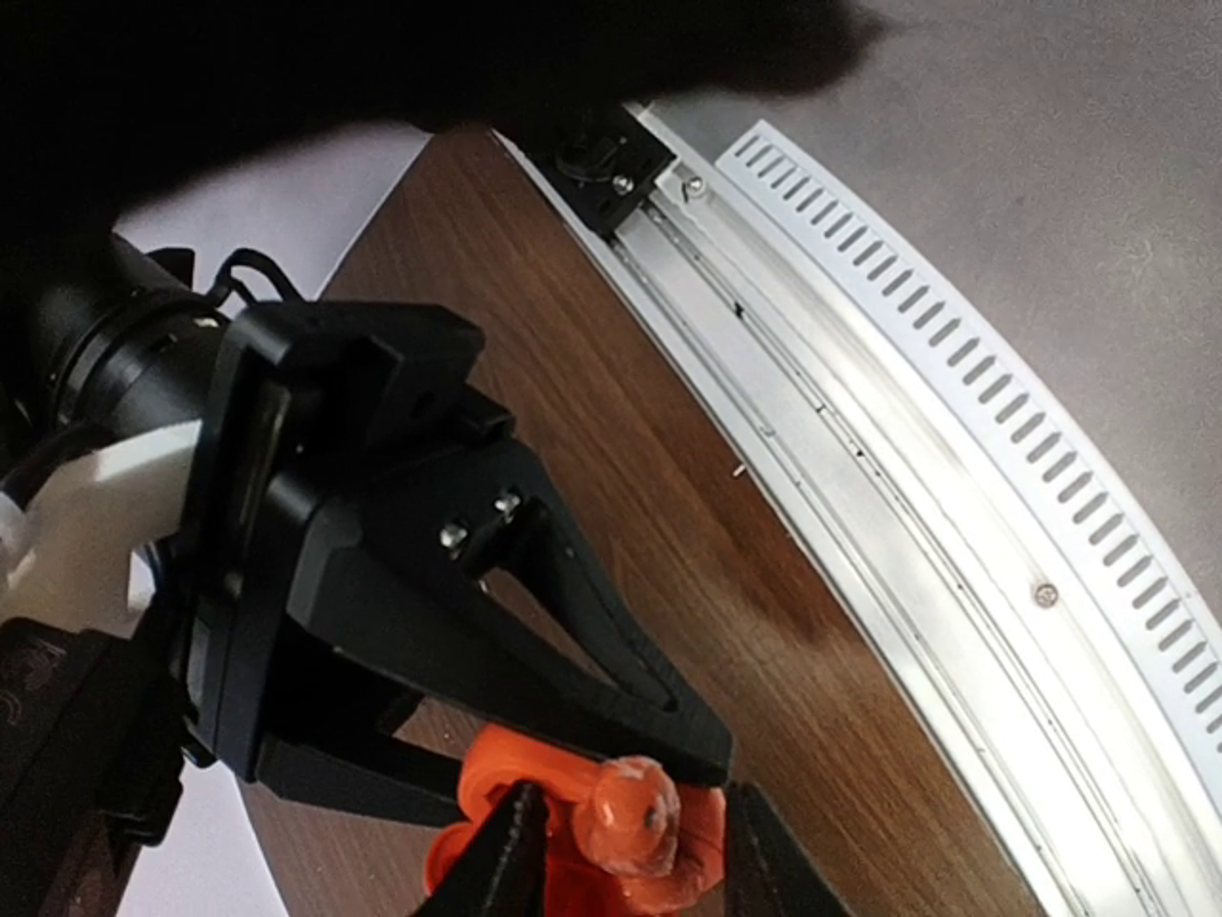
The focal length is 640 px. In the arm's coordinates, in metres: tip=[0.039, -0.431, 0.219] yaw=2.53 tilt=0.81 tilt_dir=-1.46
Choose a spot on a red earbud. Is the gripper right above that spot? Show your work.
Red earbud: at (631, 816)
Going straight down, the gripper lands at: (633, 811)
Gap right in the picture ≈ 0.006 m
Gap up in the picture ≈ 0.004 m
Picture right, in the arm's axes = (cos(yaw), sin(yaw)) = (cos(2.53), sin(2.53)) = (-0.819, 0.574)
Picture up, in the arm's axes = (-sin(yaw), cos(yaw)) = (-0.574, -0.819)
Move = gap right × picture right + gap up × picture up = 0.006 × (-0.819, 0.574) + 0.004 × (-0.574, -0.819) = (-0.007, 0.000) m
New position = tip + move = (0.039, -0.431) + (-0.007, 0.000) = (0.032, -0.431) m
Distance to move = √((-0.007)² + 0.000²) = 0.007 m
Lined up (within 0.02 m)? 0.007 < 0.02, so yes
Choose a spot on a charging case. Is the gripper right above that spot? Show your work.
Charging case: at (501, 763)
Going straight down, the gripper lands at: (633, 811)
Gap right in the picture ≈ -0.017 m
Gap up in the picture ≈ 0.008 m
Picture right, in the arm's axes = (cos(yaw), sin(yaw)) = (cos(2.53), sin(2.53)) = (-0.819, 0.574)
Picture up, in the arm's axes = (-sin(yaw), cos(yaw)) = (-0.574, -0.819)
Move = gap right × picture right + gap up × picture up = -0.017 × (-0.819, 0.574) + 0.008 × (-0.574, -0.819) = (0.009, -0.016) m
New position = tip + move = (0.039, -0.431) + (0.009, -0.016) = (0.048, -0.447) m
Distance to move = √(0.009² + (-0.016)²) = 0.018 m
Lined up (within 0.02 m)? 0.018 < 0.02, so yes
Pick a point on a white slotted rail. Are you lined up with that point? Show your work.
White slotted rail: at (965, 356)
Going straight down, the gripper lands at: (633, 811)
Gap right in the picture ≈ 0.038 m
Gap up in the picture ≈ 0.130 m
Picture right, in the arm's axes = (cos(yaw), sin(yaw)) = (cos(2.53), sin(2.53)) = (-0.819, 0.574)
Picture up, in the arm's axes = (-sin(yaw), cos(yaw)) = (-0.574, -0.819)
Move = gap right × picture right + gap up × picture up = 0.038 × (-0.819, 0.574) + 0.130 × (-0.574, -0.819) = (-0.106, -0.085) m
New position = tip + move = (0.039, -0.431) + (-0.106, -0.085) = (-0.067, -0.516) m
Distance to move = √((-0.106)² + (-0.085)²) = 0.136 m
Lined up (within 0.02 m)? 0.136 ≥ 0.02, so no
